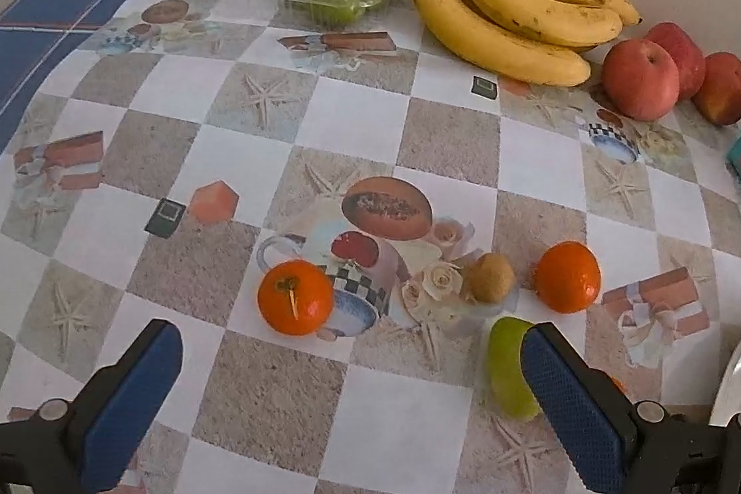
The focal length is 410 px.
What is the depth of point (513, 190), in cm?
24.6
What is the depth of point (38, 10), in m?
0.370
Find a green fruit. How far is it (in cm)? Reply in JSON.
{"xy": [508, 367], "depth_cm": 16.7}
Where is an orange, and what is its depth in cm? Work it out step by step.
Position in the image: (296, 297)
Edge pixels: (257, 297), (333, 297)
Size in pixels = 333 - 257 = 76 px
Actual size: about 3.6 cm
Depth = focal length * actual size / size in pixels = 410 * 3.6 / 76 = 19.4 cm
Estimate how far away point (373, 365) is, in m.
0.195
